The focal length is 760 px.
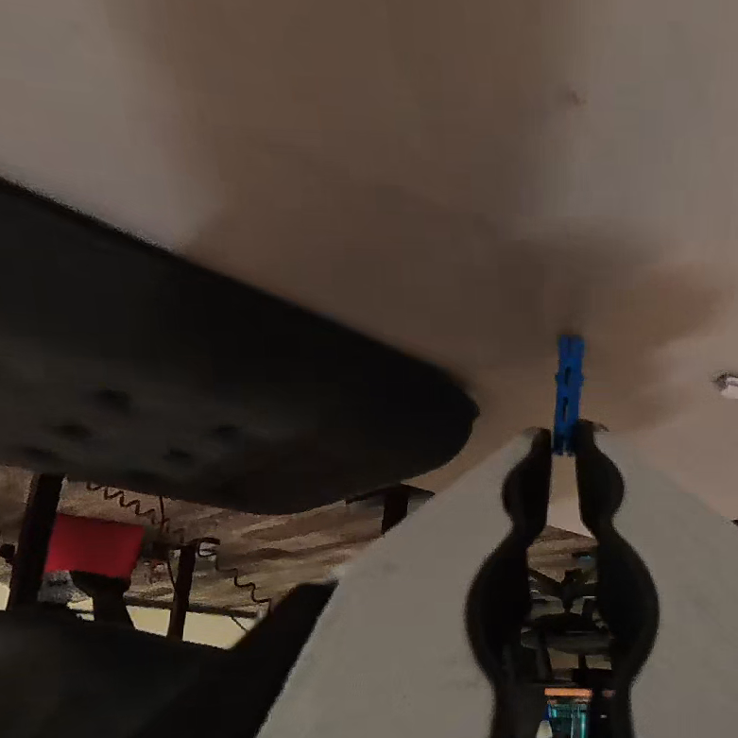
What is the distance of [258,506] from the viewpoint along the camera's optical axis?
0.230 m

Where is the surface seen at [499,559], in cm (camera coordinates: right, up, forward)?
(1.7, -2.5, 9.6)

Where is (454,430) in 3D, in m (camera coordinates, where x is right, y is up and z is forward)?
(0.020, -0.016, 0.176)

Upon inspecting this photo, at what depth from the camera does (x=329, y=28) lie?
0.327 ft

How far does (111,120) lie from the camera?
122 mm

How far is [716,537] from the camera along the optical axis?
0.301 feet

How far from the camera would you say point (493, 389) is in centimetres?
18.2

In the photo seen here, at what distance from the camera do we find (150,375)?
152 millimetres

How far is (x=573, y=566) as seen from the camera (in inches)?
124.31

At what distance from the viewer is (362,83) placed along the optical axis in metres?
0.106

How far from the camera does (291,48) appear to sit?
0.340ft
